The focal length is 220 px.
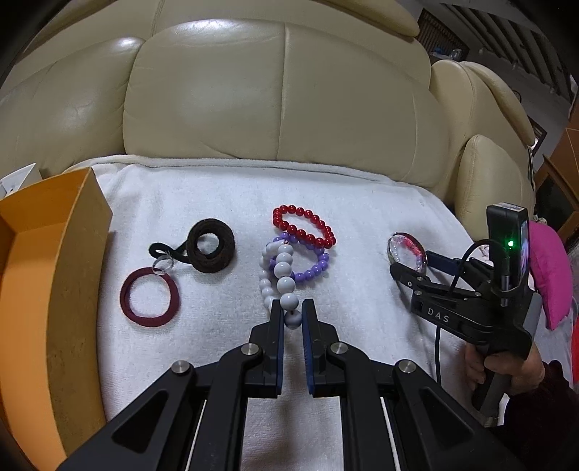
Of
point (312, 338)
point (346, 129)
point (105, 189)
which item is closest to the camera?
point (312, 338)

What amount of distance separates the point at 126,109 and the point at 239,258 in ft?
0.983

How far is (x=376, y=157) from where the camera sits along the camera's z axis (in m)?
0.334

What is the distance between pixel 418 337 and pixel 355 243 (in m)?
0.120

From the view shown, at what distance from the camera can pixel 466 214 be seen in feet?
1.405

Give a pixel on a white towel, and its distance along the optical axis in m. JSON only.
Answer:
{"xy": [208, 323], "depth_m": 0.144}

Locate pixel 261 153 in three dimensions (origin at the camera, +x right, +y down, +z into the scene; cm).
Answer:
(-3.7, -12.9, 28.1)

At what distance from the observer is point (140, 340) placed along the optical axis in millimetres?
122

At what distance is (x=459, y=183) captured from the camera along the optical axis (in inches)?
17.46

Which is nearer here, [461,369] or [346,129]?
[461,369]

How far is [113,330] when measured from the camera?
0.387ft

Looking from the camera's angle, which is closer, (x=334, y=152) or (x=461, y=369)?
(x=461, y=369)

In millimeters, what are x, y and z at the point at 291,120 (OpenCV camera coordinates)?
(3, -172, 264)

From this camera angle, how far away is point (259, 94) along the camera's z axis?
240 millimetres

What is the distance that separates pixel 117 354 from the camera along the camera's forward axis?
4.33 inches

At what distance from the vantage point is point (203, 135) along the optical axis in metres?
0.250

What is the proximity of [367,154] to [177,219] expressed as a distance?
0.974 ft

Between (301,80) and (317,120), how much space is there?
0.064m
